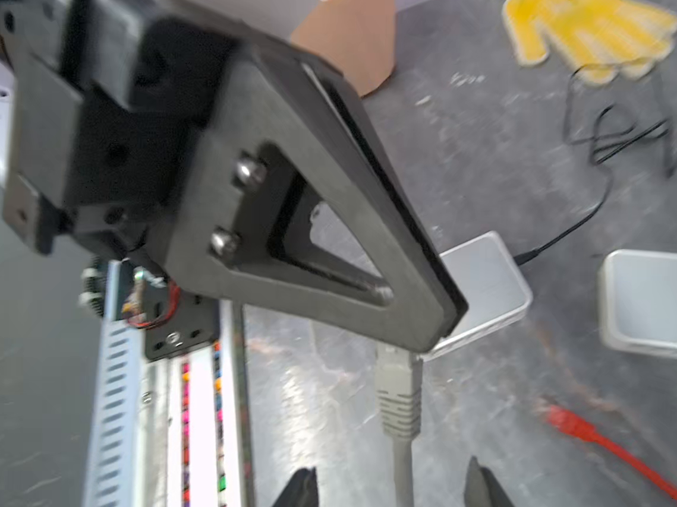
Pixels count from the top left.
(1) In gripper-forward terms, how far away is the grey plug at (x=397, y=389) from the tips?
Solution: 1.1 in
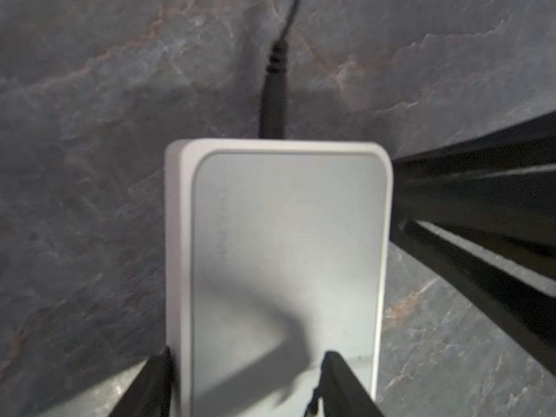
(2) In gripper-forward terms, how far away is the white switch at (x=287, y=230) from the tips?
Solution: 0.6 in
